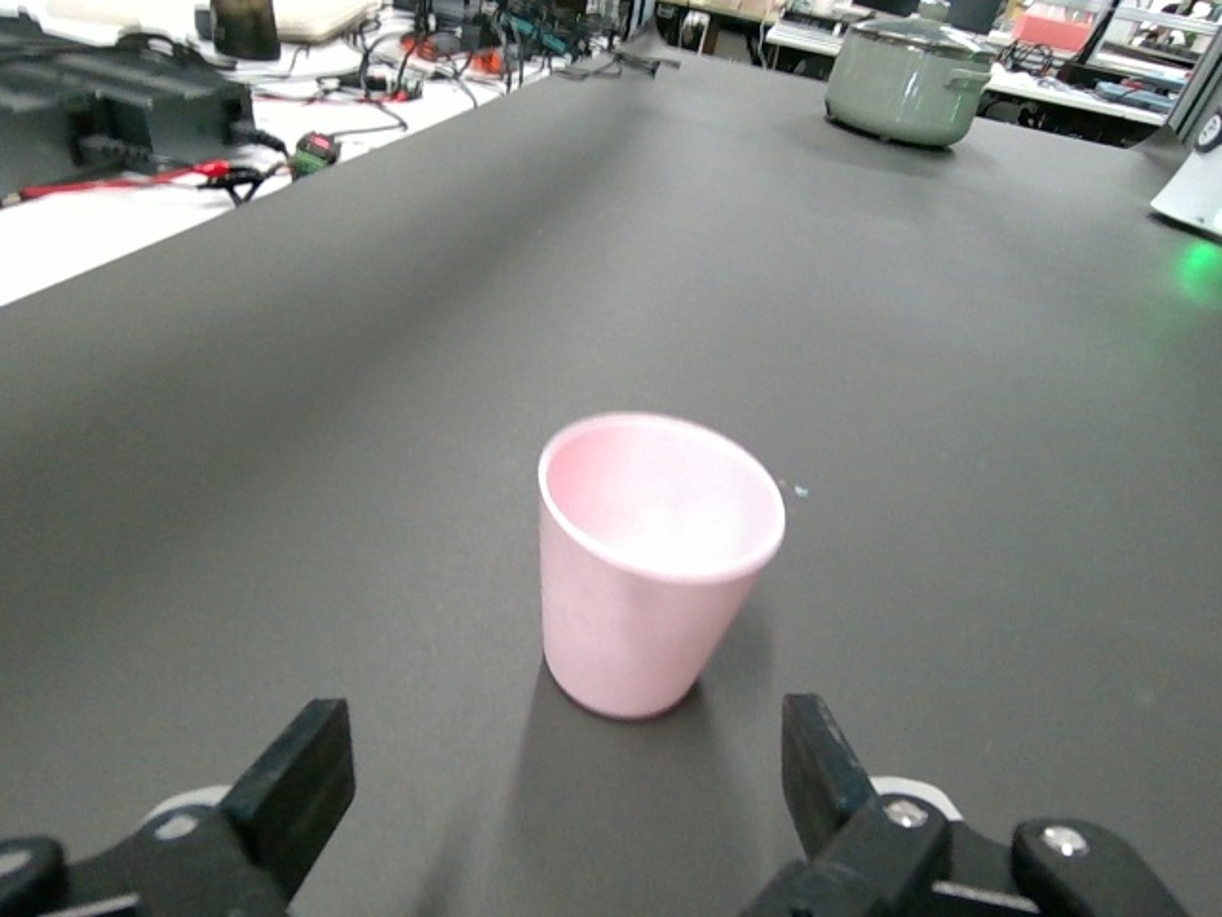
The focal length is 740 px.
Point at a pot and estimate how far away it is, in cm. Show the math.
Location: (909, 77)
Endpoints: (839, 55), (978, 102)
Span in the image = sqrt((978 - 839)^2 + (102 - 55)^2) = 147 px
Physical span ≈ 22.9 cm
Distance = focal length * physical span / span in the image = 740 * 22.9 / 147 = 115.3 cm
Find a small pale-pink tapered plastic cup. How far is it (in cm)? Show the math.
Location: (659, 514)
Endpoints: (659, 414), (665, 708)
Span in the image = sqrt((665 - 659)^2 + (708 - 414)^2) = 294 px
Physical span ≈ 9.8 cm
Distance = focal length * physical span / span in the image = 740 * 9.8 / 294 = 24.7 cm
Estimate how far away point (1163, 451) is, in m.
0.468
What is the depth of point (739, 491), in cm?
24.4
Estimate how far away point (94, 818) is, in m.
0.199
